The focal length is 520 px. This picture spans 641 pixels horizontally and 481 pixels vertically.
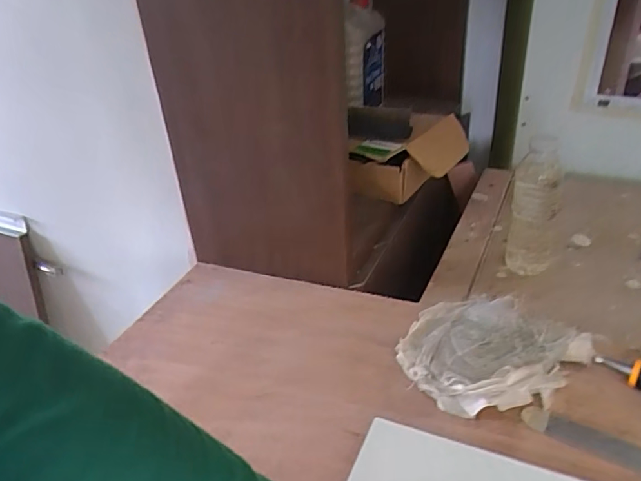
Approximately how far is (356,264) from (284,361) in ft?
0.560

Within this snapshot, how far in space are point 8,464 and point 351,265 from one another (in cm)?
50.6

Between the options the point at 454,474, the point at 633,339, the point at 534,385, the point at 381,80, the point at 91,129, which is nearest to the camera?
the point at 454,474

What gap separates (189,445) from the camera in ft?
0.901

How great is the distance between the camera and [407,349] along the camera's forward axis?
569 mm

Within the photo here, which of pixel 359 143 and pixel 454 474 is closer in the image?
pixel 454 474

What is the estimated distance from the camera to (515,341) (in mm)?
546

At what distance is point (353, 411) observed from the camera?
1.702ft

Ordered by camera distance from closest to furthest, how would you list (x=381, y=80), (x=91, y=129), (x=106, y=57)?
(x=106, y=57)
(x=91, y=129)
(x=381, y=80)

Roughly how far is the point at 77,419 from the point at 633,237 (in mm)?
755

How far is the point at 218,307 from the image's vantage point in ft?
2.228

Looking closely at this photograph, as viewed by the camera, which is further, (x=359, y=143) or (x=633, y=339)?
(x=359, y=143)

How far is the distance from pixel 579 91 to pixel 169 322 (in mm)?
767

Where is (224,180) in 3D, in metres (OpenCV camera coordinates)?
(-0.146, -0.091, 0.787)

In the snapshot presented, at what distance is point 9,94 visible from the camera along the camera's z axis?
903mm

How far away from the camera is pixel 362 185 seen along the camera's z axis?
776 millimetres

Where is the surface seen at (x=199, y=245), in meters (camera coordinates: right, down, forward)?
(-0.210, 0.010, 0.899)

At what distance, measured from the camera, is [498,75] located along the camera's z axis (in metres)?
1.141

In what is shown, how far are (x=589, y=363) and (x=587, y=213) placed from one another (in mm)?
356

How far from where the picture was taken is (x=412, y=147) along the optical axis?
2.554 ft

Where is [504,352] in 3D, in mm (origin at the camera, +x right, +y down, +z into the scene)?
(190, 116, 536)

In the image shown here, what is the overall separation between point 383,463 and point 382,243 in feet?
1.235

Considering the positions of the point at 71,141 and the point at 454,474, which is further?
the point at 71,141
